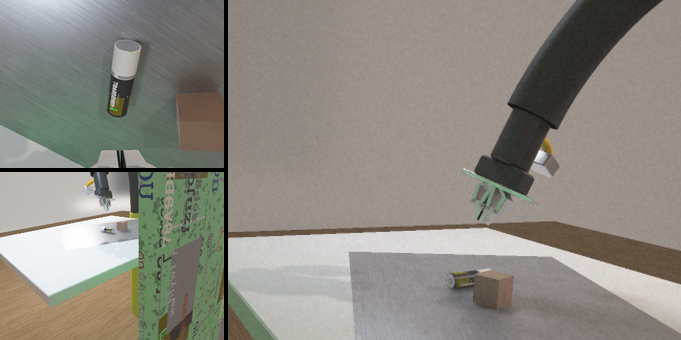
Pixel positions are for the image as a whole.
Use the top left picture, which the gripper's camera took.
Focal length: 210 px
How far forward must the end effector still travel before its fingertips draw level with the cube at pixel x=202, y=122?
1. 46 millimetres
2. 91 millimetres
1. 46 millimetres
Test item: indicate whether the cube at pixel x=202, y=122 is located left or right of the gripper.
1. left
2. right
2. right
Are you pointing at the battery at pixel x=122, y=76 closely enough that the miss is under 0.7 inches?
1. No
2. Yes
1. No
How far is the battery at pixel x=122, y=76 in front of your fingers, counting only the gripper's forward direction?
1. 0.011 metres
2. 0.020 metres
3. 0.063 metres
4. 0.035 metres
3. 0.063 metres
